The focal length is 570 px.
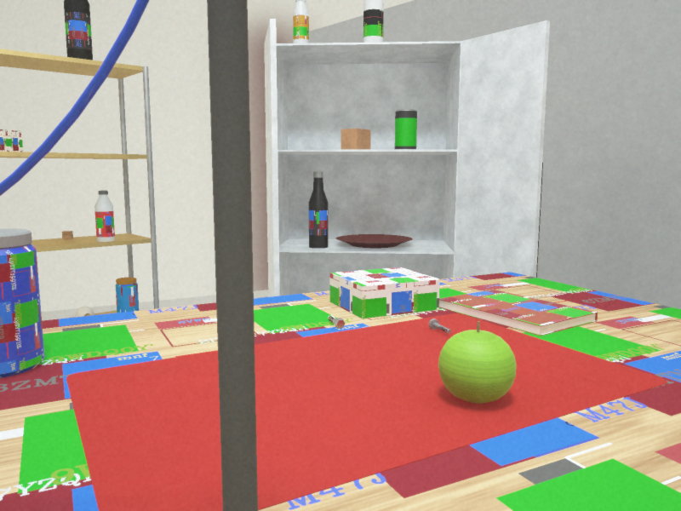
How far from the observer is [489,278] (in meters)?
1.12

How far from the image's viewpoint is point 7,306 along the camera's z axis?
1.877 ft

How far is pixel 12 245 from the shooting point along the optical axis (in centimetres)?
57.4

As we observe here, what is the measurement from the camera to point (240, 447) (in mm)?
274

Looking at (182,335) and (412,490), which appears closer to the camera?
(412,490)

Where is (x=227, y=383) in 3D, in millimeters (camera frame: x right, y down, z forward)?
(-54, 61, 269)

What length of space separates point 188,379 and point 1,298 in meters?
0.20

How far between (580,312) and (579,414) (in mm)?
338

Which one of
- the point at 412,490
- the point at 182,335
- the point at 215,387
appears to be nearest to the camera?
the point at 412,490

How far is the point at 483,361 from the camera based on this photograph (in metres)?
0.49

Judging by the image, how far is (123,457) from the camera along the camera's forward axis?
419 mm

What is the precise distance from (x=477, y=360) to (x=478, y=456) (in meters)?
0.09

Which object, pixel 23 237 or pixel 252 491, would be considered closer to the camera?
pixel 252 491

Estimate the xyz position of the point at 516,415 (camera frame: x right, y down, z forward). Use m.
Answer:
(0.153, 0.139, 0.494)

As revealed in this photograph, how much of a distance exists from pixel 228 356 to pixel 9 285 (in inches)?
16.35

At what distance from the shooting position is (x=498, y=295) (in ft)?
2.98

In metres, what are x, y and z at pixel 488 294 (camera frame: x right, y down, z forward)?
(0.240, 0.063, 0.919)

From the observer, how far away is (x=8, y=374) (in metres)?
0.58

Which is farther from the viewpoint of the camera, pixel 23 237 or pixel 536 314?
pixel 536 314

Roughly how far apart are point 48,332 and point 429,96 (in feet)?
4.76

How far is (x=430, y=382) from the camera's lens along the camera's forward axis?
56.9cm

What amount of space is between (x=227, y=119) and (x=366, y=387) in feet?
1.20

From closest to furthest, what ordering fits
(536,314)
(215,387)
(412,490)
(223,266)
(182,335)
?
(223,266), (412,490), (215,387), (182,335), (536,314)
